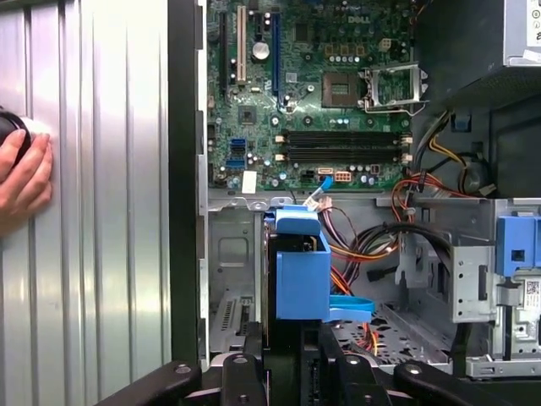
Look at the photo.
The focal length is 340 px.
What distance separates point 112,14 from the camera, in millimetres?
Close to 400 millimetres.

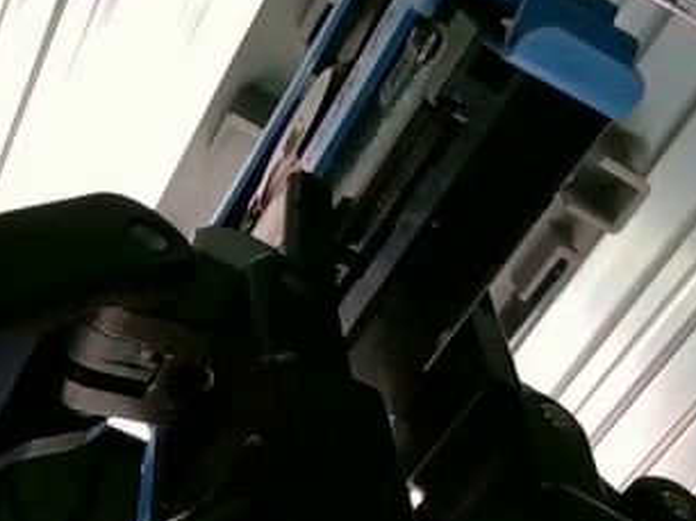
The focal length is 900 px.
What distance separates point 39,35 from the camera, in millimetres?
Close to 447 millimetres.

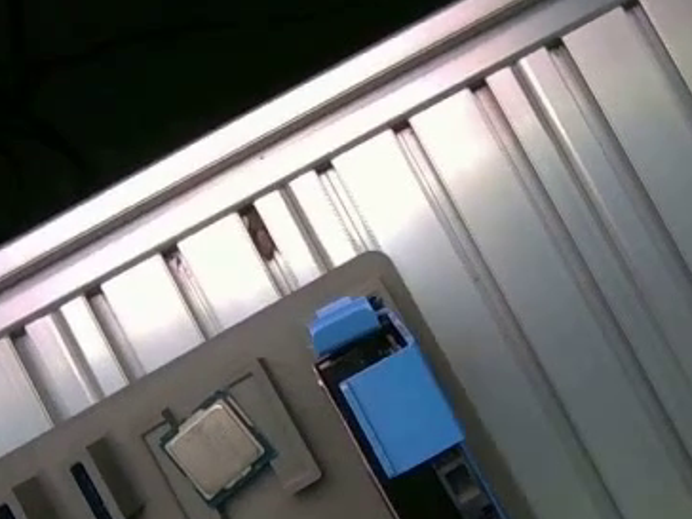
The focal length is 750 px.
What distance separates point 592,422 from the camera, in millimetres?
Close to 332 millimetres.

